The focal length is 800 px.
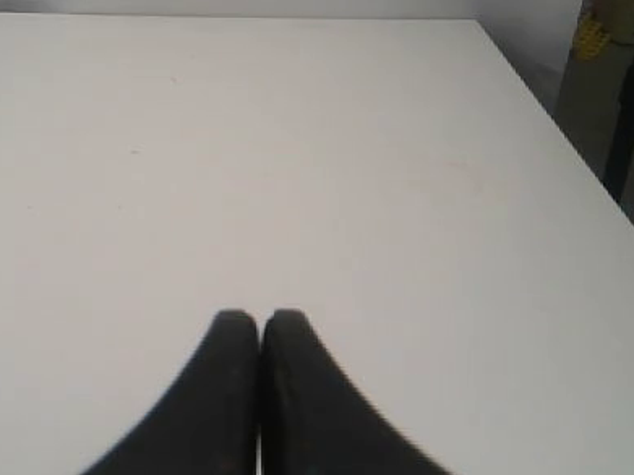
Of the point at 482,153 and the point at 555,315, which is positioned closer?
the point at 555,315

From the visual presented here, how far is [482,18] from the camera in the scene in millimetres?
730

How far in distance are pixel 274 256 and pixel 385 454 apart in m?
0.354

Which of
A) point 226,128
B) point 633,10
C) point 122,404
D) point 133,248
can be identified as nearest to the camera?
point 122,404

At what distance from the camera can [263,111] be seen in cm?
56.6

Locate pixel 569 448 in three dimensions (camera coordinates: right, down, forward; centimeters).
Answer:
(10.3, 8.6, 34.9)

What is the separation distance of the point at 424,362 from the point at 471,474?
61mm

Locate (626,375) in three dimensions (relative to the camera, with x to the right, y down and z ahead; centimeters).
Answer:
(14.0, 6.2, 38.7)

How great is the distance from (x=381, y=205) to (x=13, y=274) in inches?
8.42

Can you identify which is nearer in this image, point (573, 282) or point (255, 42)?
point (573, 282)

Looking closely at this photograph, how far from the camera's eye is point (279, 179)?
0.495m

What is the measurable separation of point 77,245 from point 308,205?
137 millimetres

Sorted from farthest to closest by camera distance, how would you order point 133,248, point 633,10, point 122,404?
point 633,10
point 133,248
point 122,404

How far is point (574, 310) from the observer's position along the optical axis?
421 mm

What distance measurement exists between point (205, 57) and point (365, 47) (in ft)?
0.450

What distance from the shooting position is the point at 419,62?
2.146ft

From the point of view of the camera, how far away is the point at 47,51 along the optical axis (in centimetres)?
61.6

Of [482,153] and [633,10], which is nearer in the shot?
[482,153]

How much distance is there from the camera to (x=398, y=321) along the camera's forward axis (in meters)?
0.400

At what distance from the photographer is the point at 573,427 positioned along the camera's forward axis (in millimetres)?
359

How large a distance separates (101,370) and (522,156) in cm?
32.0

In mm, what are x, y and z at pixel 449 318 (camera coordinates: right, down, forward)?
(65, 40, 406)

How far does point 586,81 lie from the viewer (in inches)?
92.82
